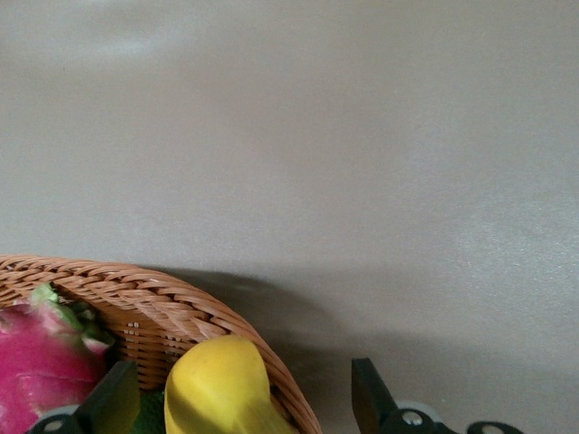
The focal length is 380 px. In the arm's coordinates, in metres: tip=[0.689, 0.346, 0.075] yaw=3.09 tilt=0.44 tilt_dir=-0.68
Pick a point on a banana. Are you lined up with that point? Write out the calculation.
Banana: pixel (223, 421)
Where the gripper would land: (245, 371)
Offset right in the picture: about 0.010 m (measured in the arm's xy plane; from this camera angle, the point appears left of the landing spot)
Offset up in the picture: about -0.007 m
Picture right, in the arm's axes = (cos(yaw), sin(yaw)) = (cos(3.09), sin(3.09)) = (-0.999, 0.052)
Picture up, in the arm's axes = (-sin(yaw), cos(yaw)) = (-0.052, -0.999)
Move = offset right * picture right + offset up * picture up = 0.010 * (-0.999, 0.052) + (-0.007) * (-0.052, -0.999) = (-0.010, 0.008) m
Goal = tip + move = (0.689, 0.346) + (-0.010, 0.008) = (0.679, 0.354) m
Distance to move = sqrt((-0.010)^2 + 0.008^2) = 0.013 m
Lined up (within 0.02 m)? 0.013 < 0.02, so yes
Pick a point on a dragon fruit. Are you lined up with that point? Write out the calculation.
Dragon fruit: pixel (29, 354)
Where the gripper would land: (245, 371)
Offset right in the picture: about -0.128 m
Offset up in the picture: about 0.000 m
Picture right, in the arm's axes = (cos(yaw), sin(yaw)) = (cos(3.09), sin(3.09)) = (-0.999, 0.052)
Picture up, in the arm's axes = (-sin(yaw), cos(yaw)) = (-0.052, -0.999)
Move = offset right * picture right + offset up * picture up = -0.128 * (-0.999, 0.052) + 0.000 * (-0.052, -0.999) = (0.128, -0.007) m
Goal = tip + move = (0.689, 0.346) + (0.128, -0.007) = (0.817, 0.339) m
Distance to move = sqrt(0.128^2 + (-0.007)^2) = 0.128 m
Lined up (within 0.02 m)? 0.128 >= 0.02, so no
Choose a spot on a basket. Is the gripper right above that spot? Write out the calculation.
Basket: pixel (148, 329)
Where the gripper would land: (245, 371)
Offset right in the picture: about -0.103 m
Offset up in the picture: about 0.008 m
Picture right, in the arm's axes = (cos(yaw), sin(yaw)) = (cos(3.09), sin(3.09)) = (-0.999, 0.052)
Picture up, in the arm's axes = (-sin(yaw), cos(yaw)) = (-0.052, -0.999)
Move = offset right * picture right + offset up * picture up = -0.103 * (-0.999, 0.052) + 0.008 * (-0.052, -0.999) = (0.102, -0.013) m
Goal = tip + move = (0.689, 0.346) + (0.102, -0.013) = (0.791, 0.333) m
Distance to move = sqrt(0.102^2 + (-0.013)^2) = 0.103 m
Lined up (within 0.02 m)? 0.103 >= 0.02, so no
